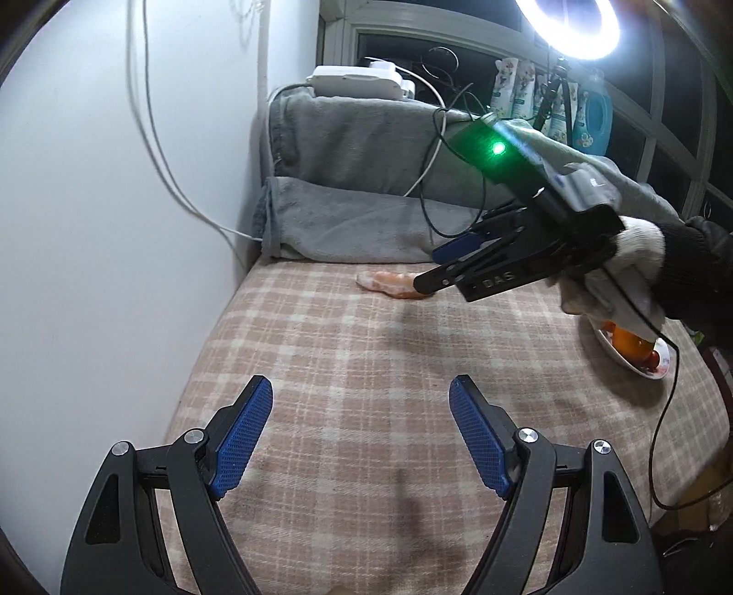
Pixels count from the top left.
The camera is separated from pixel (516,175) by thirteen centimetres.
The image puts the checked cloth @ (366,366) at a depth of twenty-three centimetres.
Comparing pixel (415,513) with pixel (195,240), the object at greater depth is pixel (195,240).
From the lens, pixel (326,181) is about thirty-five centimetres away.
